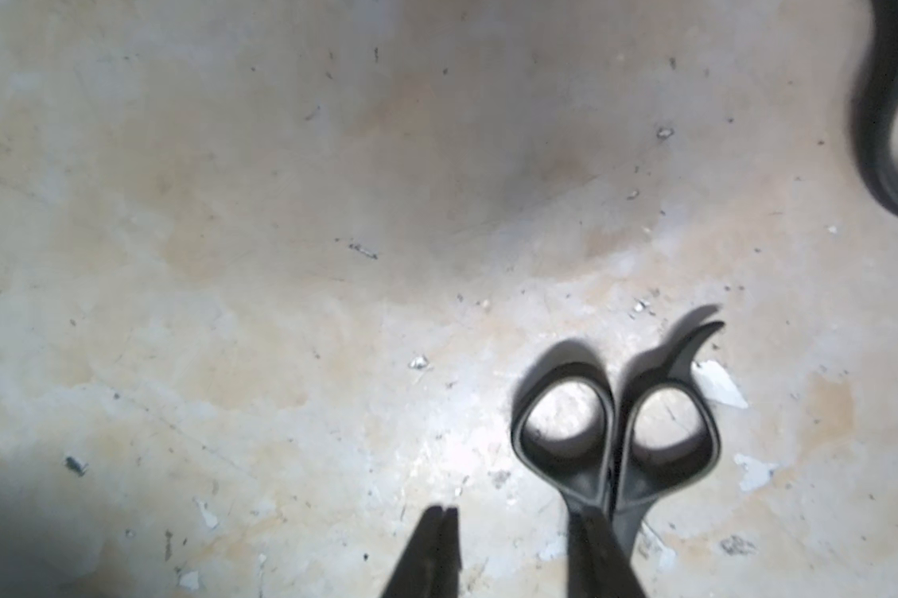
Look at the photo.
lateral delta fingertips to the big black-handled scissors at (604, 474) Right: 30mm
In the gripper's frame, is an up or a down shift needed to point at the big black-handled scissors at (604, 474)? Down
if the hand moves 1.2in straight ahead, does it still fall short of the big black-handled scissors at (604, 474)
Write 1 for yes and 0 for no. 1
